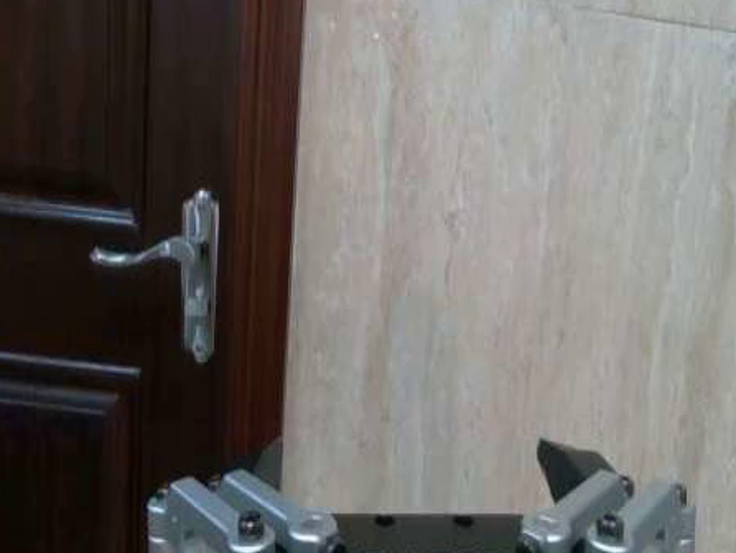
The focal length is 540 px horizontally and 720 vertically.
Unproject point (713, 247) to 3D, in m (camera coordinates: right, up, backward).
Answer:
(0.348, 0.022, -0.521)

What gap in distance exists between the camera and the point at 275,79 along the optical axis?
0.488 meters

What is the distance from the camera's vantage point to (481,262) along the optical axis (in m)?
0.526

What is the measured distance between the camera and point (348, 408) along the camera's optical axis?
0.548 meters

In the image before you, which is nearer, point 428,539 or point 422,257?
point 428,539

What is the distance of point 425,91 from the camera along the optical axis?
50.6cm

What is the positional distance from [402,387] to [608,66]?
12.16 inches

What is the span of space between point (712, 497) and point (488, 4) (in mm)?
456

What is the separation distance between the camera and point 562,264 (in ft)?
1.722

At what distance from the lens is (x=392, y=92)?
1.662 feet

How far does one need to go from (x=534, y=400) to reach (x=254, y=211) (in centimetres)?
31.6

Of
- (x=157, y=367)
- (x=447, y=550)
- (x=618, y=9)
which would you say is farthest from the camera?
(x=157, y=367)

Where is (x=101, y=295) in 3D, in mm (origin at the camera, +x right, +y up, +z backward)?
(-320, -17, -645)

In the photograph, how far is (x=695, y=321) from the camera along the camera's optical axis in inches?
20.90

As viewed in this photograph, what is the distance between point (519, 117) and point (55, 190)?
1.735 feet

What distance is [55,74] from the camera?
2.017 feet

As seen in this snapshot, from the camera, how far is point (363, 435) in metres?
0.551

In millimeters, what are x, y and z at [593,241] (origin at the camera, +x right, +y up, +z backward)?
(225, 27, -521)

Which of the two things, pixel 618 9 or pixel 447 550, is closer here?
pixel 447 550

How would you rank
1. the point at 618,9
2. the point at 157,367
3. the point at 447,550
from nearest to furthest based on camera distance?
the point at 447,550 → the point at 618,9 → the point at 157,367

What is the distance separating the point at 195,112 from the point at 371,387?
312 millimetres

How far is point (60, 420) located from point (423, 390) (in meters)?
0.459
